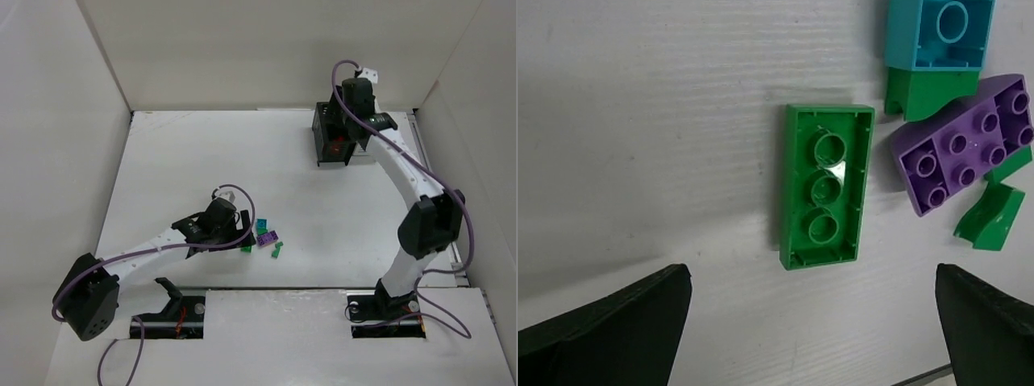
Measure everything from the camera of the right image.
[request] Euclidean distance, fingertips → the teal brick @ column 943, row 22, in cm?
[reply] roughly 10.0cm
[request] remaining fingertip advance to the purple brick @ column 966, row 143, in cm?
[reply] Something like 4.9cm.
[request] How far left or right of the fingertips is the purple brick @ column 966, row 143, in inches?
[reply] My estimate is 2.4in right.
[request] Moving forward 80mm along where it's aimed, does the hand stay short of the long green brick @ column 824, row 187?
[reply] no
